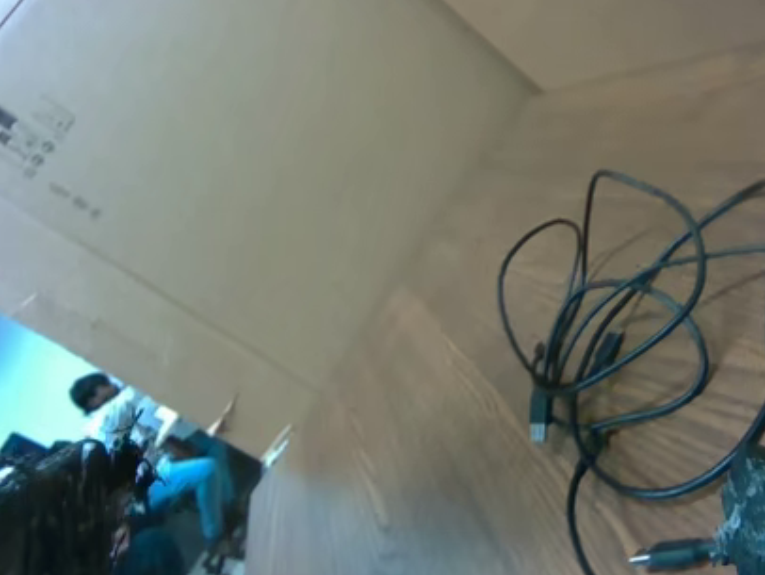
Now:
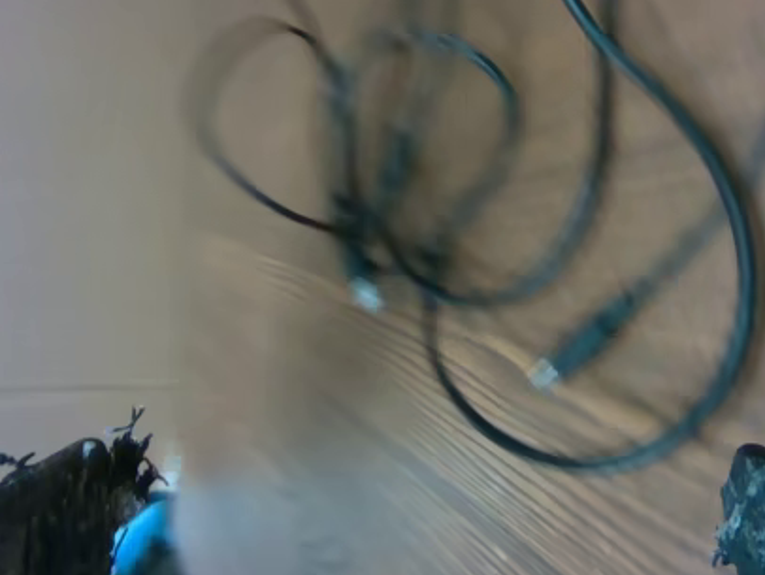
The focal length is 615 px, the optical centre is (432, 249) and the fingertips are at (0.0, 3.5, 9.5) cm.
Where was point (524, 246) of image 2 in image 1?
[666, 467]
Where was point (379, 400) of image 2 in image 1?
[503, 509]
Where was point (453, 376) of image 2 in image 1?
[577, 527]
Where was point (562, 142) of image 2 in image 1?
[724, 413]
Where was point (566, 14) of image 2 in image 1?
out of view
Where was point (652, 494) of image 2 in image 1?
out of view
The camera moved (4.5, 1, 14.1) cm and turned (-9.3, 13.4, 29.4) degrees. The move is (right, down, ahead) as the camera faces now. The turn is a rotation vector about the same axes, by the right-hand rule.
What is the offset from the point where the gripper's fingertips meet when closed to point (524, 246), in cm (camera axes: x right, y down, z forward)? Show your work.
Same point in image 1: (666, 467)
Lens distortion: small, but the shift is too small to rely on once the turn is undone
Depth ≈ 24.6 cm
Right of the camera = (x − centre x) × depth ÷ focal length = (524 − 432) × 24.6 ÷ 615 = 3.7 cm
Down from the camera = (y − centre y) × depth ÷ focal length = (246 − 249) × 24.6 ÷ 615 = -0.1 cm
From the fingertips = (right, down, depth) − fingertips = (3.7, -0.1, 24.6) − (0.0, 3.5, 9.5) = (3.7, -3.6, 15.1) cm
Is that point where the fingertips would close? no
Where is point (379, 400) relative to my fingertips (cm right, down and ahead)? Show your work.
Same point in image 1: (503, 509)
Lens distortion: small
Without the rotation = (503, 509) rotated by (9.3, -13.4, -29.4) degrees = (451, 370)
Shift in x = 451 − 379 = 72 px
Pixels from centre = 451 − 432 = 19 px
Depth = (focal length × move right − pixels from centre × move ahead) ÷ shift = (615 × 4.5 − 19 × 14.1) ÷ 72 = (2767.5 − 267.9) ÷ 72 = 2499.6 ÷ 72 = 34.7 cm
Right of the camera = (x − centre x) × depth ÷ focal length = (379 − 432) × 34.7 ÷ 615 = -3.0 cm
Down from the camera = (y − centre y) × depth ÷ focal length = (400 − 249) × 34.7 ÷ 615 = 8.5 cm
From the fingertips = (right, down, depth) − fingertips = (-3.0, 8.5, 34.7) − (0.0, 3.5, 9.5) = (-3.0, 5.0, 25.2) cm
Is that point where the fingertips would close? no
